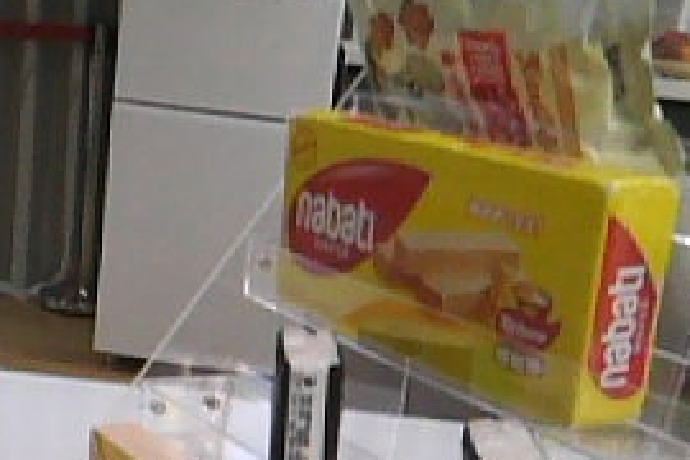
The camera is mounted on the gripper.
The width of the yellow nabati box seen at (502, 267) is 94 mm.
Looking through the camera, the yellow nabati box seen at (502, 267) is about 477 mm away.
